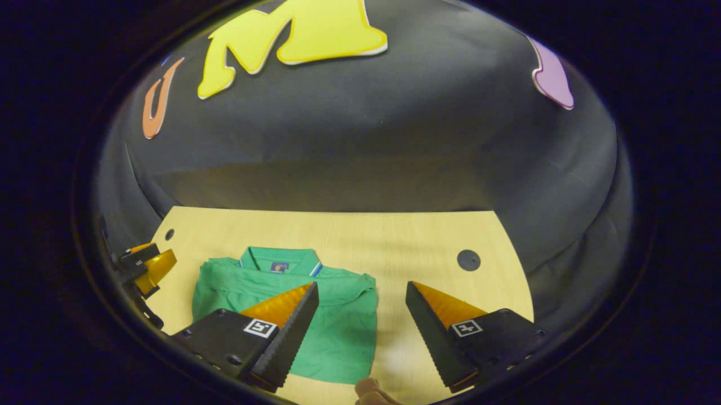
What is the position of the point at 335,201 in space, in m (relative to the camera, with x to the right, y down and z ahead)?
(-0.056, -0.017, 0.385)

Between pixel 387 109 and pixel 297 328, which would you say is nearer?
pixel 297 328

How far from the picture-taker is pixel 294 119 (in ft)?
0.751

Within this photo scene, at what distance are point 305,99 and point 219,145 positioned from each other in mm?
214

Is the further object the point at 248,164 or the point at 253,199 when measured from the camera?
the point at 253,199

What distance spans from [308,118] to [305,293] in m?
0.254

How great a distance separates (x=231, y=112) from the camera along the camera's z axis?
206mm

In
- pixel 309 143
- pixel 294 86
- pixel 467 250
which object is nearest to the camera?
pixel 294 86

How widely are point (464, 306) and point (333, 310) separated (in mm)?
221

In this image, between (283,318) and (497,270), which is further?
(497,270)

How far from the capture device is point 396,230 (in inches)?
14.82

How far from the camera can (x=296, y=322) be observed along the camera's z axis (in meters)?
0.082

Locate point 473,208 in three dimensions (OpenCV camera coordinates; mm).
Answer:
(284, 3, 395)

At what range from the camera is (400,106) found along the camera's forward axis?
20.7cm

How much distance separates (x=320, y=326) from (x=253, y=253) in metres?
0.218

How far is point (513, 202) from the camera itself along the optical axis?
0.342 m

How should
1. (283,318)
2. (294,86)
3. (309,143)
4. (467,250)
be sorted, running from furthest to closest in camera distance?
(467,250)
(309,143)
(294,86)
(283,318)

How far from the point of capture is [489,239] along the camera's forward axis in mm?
338

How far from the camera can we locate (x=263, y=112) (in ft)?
0.708

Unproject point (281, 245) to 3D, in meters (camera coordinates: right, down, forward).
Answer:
(-0.170, 0.090, 0.346)

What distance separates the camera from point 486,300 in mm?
230

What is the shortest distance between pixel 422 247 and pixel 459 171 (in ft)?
0.608
